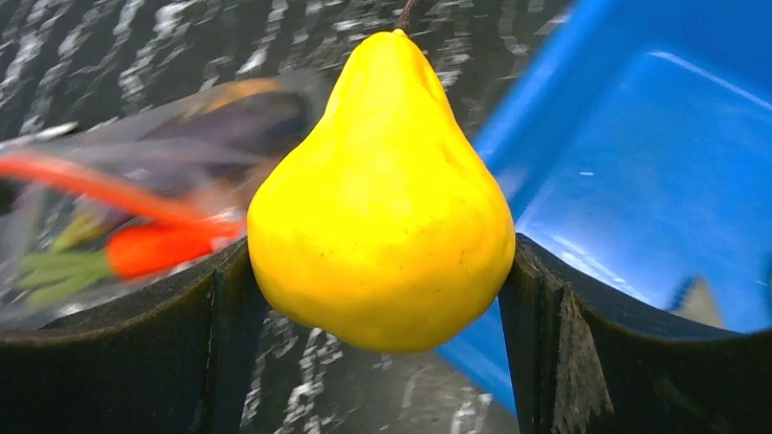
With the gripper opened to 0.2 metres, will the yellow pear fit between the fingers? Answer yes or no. Yes.
